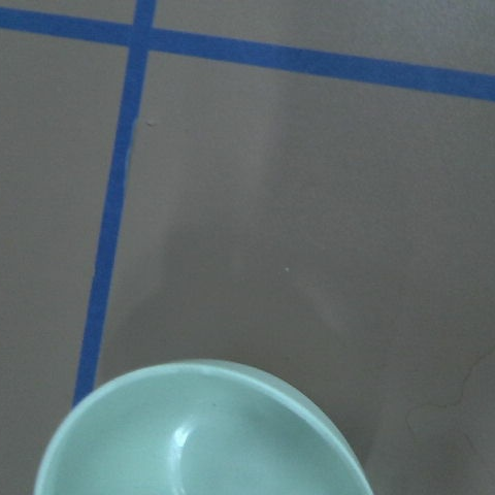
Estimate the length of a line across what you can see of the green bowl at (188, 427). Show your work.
Real span ≈ 10.5 cm
Edge pixels: (59, 427), (335, 427)
Span in pixels = 335 − 59 = 276 px
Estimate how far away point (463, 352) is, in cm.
20.3
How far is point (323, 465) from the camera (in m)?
0.199
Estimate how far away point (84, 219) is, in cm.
23.4
